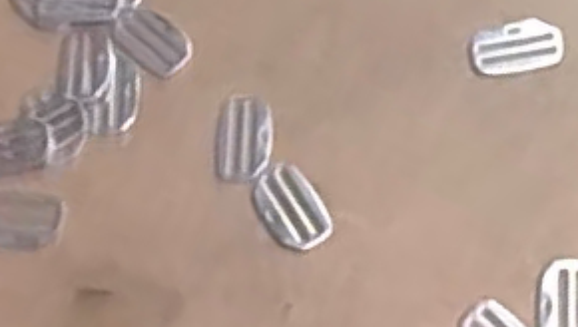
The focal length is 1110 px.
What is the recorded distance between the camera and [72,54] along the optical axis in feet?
1.94

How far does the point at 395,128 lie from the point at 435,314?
100 millimetres

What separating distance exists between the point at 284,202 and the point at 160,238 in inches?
2.42

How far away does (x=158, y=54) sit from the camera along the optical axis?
1.920ft

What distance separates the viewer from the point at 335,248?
530 millimetres

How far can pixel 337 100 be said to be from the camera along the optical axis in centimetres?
56.7

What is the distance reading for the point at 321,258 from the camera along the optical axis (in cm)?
52.9

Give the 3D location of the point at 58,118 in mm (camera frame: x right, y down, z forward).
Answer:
(-115, -22, 573)

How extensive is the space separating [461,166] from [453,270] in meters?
0.05

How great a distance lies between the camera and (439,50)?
0.57 metres

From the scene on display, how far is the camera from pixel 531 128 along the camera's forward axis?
54.0cm

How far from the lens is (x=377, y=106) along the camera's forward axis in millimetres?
562

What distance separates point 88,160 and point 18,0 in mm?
109

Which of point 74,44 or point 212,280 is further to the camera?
point 74,44

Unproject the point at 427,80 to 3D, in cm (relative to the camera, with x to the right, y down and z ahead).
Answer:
(7.0, -4.2, 56.1)

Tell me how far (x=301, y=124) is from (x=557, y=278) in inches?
5.91

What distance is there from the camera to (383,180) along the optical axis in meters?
0.54

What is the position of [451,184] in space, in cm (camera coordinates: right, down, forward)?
(7.9, 1.0, 53.5)

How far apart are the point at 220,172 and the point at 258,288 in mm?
63

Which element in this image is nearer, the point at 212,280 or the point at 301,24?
the point at 212,280
